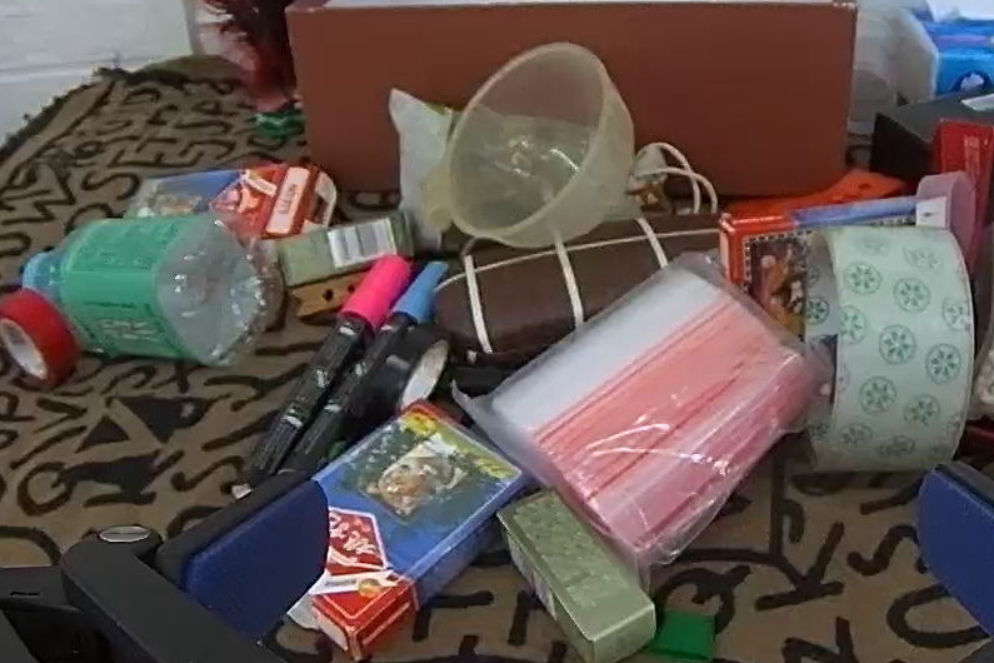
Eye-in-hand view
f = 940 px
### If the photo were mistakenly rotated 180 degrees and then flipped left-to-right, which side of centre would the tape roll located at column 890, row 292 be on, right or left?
right

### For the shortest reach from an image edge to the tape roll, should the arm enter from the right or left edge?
right

